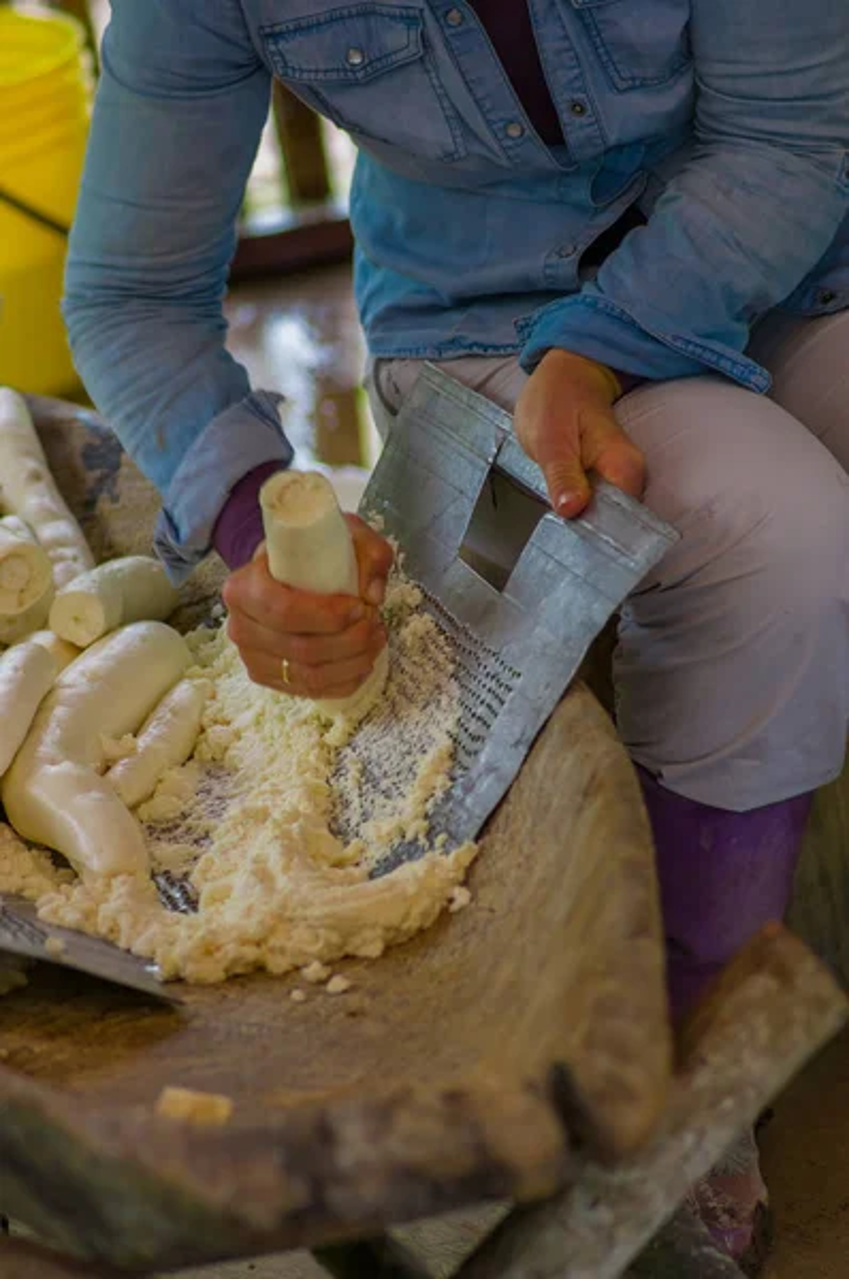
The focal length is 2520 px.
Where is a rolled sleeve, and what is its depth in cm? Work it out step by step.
Position in the image: (216, 478)
Edges: (163, 561), (274, 393)
Size in pixels = √((274 - 163)² + (561 - 393)²) = 201 px
Physical size ≈ 13.1 cm
Distance = focal length · physical size / size in pixels = 2520 · 13.1 / 201 = 164.2 cm
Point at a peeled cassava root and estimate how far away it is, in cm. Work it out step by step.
Position in the image: (316, 559)
Edges: (286, 472), (365, 713)
Size in pixels = √((365 - 286)² + (713 - 472)²) = 254 px
Physical size ≈ 14.5 cm
Distance = focal length · physical size / size in pixels = 2520 · 14.5 / 254 = 143.9 cm
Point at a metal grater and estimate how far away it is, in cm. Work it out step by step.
Position in the image: (495, 595)
Edges: (478, 395), (478, 830)
Size in pixels = 830 - 395 = 435 px
Physical size ≈ 25.9 cm
Distance = focal length · physical size / size in pixels = 2520 · 25.9 / 435 = 150.0 cm
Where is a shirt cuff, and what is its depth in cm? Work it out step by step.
Position in the image: (630, 342)
Edges: (519, 320), (769, 376)
Size in pixels = √((769 - 519)² + (376 - 320)²) = 256 px
Physical size ≈ 15.6 cm
Distance = focal length · physical size / size in pixels = 2520 · 15.6 / 256 = 153.6 cm
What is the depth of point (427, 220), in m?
1.681
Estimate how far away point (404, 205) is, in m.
1.688
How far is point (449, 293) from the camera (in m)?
1.677
